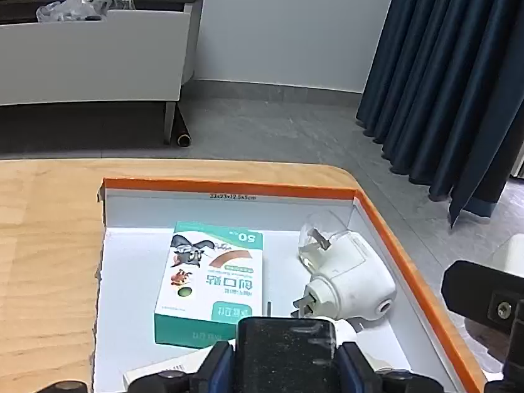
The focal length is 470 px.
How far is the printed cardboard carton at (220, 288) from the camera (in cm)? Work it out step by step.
Actual size ≈ 6.8 cm
Endpoints: (162, 281), (262, 294)
Apparent size = √((262 − 162)² + (294 − 281)²) = 101 px
Distance = focal length × actual size ÷ apparent size = 470 × 6.8 ÷ 101 = 31.6 cm
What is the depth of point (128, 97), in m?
1.071
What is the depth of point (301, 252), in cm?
39.4
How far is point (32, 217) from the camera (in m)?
0.377
